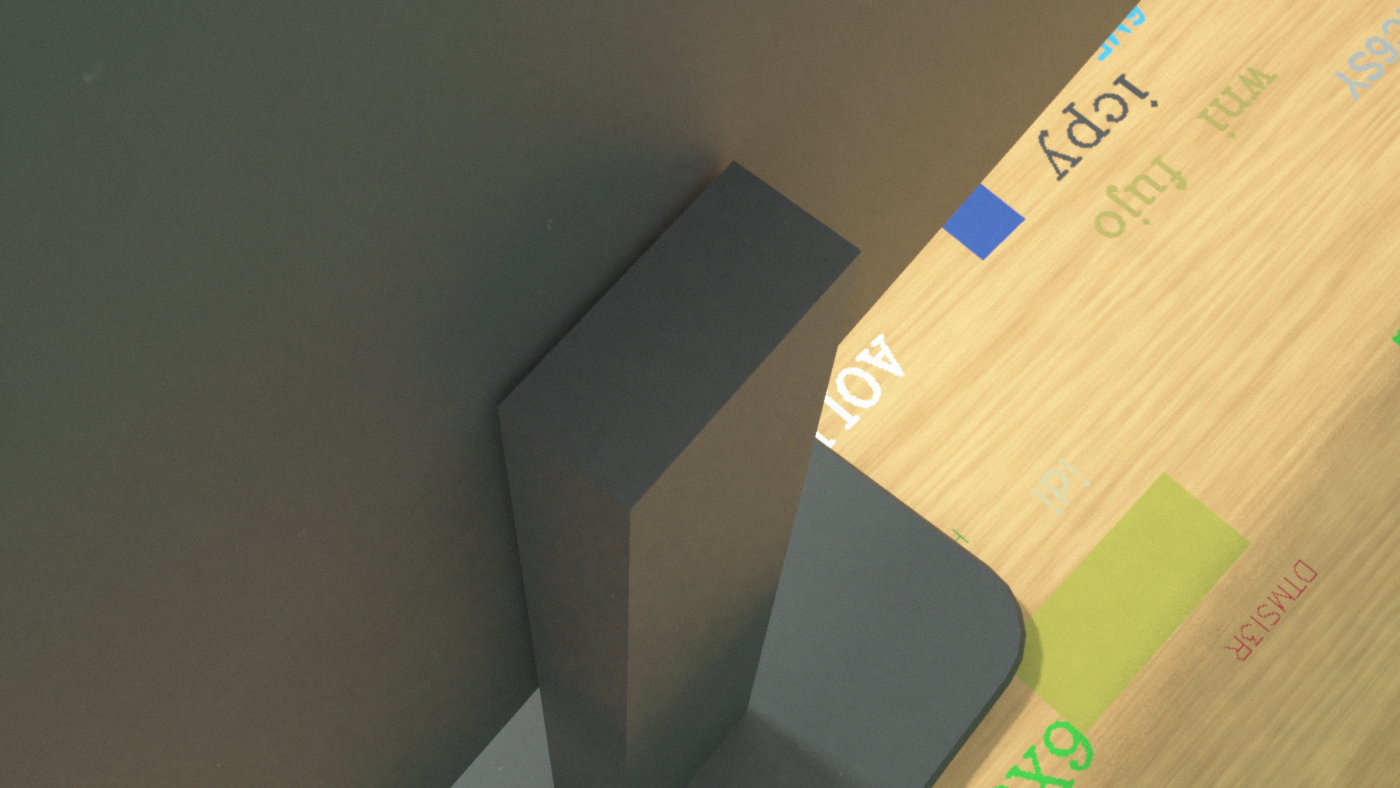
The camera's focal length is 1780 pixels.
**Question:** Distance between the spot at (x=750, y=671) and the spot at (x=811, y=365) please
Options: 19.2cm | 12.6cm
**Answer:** 19.2cm

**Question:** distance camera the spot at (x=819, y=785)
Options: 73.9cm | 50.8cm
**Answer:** 50.8cm

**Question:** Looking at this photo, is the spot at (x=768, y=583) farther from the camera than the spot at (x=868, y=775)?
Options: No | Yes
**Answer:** No

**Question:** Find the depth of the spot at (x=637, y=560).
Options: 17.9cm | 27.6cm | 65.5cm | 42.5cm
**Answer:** 27.6cm

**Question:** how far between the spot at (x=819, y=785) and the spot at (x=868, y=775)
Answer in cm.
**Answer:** 1.4cm

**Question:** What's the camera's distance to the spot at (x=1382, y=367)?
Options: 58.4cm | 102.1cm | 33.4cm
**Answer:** 58.4cm

